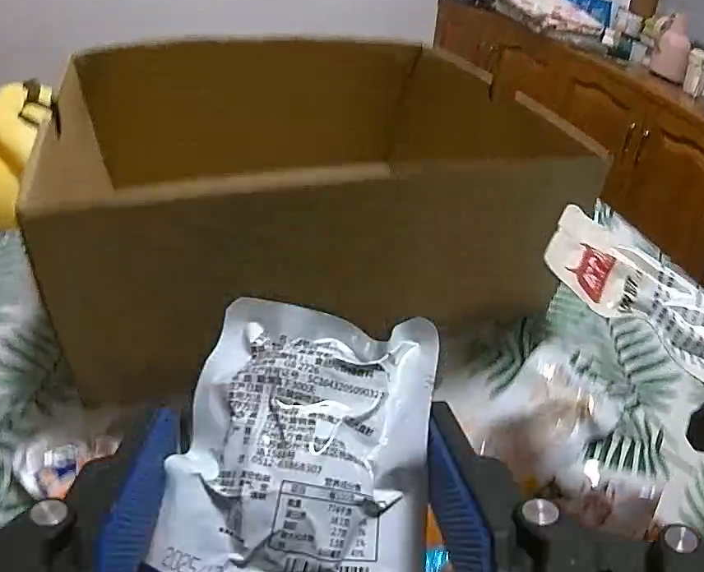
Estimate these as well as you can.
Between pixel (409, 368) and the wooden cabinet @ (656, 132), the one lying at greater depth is the wooden cabinet @ (656, 132).
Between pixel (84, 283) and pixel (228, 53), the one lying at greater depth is pixel (228, 53).
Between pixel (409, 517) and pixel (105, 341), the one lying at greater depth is pixel (105, 341).
